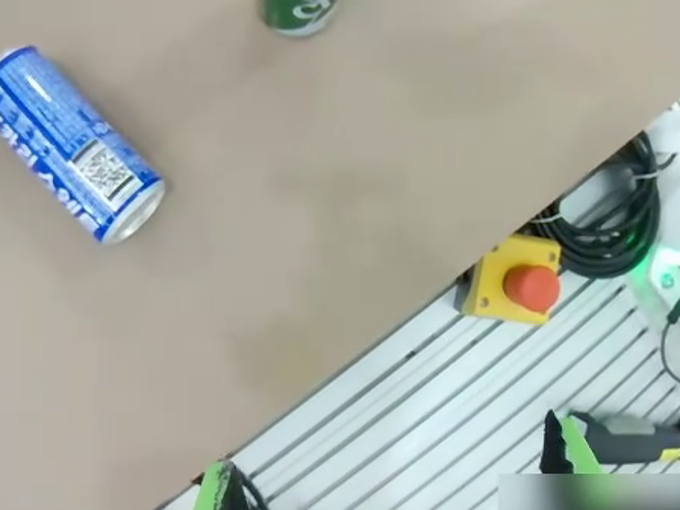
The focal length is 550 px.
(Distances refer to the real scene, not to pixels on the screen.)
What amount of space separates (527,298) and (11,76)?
0.396 meters

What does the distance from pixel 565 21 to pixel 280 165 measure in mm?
240

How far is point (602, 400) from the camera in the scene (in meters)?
0.536

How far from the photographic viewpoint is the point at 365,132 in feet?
1.153

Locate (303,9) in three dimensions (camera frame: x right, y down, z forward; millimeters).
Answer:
(-21, -141, 294)

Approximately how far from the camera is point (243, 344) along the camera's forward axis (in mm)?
348

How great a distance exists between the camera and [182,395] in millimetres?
344

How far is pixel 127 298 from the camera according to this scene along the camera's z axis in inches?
13.22

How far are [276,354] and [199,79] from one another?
7.30 inches

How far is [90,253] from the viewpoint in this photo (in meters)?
0.331

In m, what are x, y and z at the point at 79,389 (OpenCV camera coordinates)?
(-0.176, 0.087, 0.334)

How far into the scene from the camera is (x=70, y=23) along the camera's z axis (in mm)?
319

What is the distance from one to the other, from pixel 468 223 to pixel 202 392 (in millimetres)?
211

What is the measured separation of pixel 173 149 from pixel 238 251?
0.078 m

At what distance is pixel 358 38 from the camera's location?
13.66 inches

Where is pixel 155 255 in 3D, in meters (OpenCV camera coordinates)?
(-0.117, -0.001, 0.337)

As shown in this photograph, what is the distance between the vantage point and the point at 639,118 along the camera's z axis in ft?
1.247

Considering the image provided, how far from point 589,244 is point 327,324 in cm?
29.4

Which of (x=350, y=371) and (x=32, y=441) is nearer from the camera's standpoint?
(x=32, y=441)

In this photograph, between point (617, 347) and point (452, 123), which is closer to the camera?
point (452, 123)
